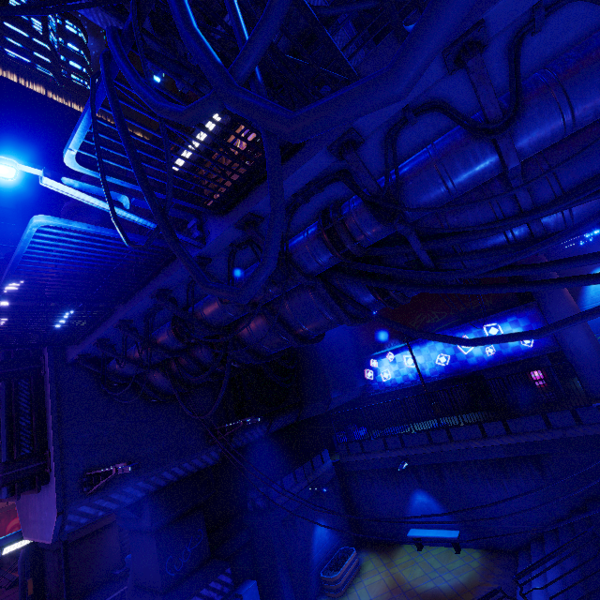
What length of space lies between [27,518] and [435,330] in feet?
75.4

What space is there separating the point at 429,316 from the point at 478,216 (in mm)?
18948

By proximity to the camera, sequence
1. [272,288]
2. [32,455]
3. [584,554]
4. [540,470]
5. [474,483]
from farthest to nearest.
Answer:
[474,483], [540,470], [584,554], [32,455], [272,288]

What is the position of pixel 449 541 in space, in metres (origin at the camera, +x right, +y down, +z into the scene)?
(2.30, 3.71, 4.61)

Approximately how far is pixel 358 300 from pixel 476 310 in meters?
17.9

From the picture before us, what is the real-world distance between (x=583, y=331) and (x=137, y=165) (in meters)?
21.7

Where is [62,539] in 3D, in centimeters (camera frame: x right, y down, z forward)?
(-949, 956, 1198)

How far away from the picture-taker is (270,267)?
1409 mm

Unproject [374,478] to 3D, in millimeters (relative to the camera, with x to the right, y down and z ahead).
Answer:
(4189, 10037, 16859)

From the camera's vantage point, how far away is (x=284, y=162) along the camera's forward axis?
172 inches

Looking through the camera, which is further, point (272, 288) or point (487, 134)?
point (272, 288)

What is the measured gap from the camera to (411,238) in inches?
194

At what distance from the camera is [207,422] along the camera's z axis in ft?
41.6

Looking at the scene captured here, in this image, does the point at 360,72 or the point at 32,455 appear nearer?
the point at 360,72

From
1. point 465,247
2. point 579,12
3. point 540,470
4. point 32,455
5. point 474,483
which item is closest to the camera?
point 579,12

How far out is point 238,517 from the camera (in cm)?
1427

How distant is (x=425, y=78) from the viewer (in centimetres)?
340

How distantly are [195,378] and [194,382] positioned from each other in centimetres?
128

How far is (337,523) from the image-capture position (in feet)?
53.9

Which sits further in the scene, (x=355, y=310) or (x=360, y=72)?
(x=355, y=310)

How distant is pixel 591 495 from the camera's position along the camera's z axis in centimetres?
1162

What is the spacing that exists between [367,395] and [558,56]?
2314 centimetres

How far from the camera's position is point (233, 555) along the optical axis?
43.2ft
